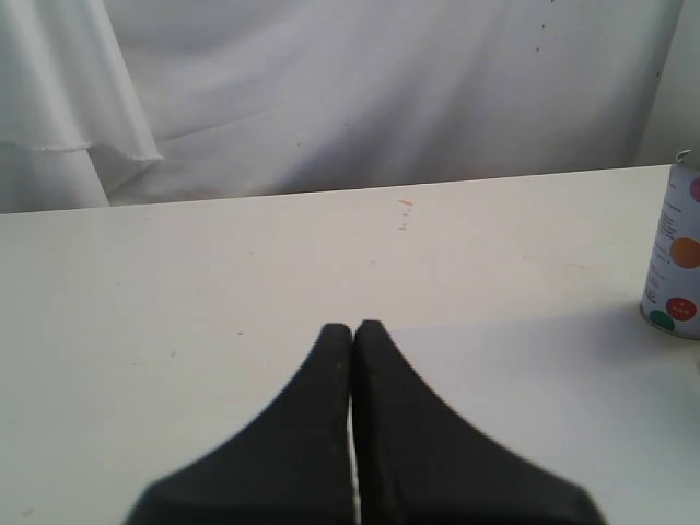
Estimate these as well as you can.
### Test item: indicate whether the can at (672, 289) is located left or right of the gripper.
Going by the photo, right.

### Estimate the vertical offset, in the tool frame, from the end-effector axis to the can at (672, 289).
It's 10.7 centimeters down.

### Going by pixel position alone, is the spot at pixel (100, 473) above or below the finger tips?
In the photo, the spot at pixel (100, 473) is below the finger tips.

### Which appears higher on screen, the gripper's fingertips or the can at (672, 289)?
The can at (672, 289) is higher in the image.

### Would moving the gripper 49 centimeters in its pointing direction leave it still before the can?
no

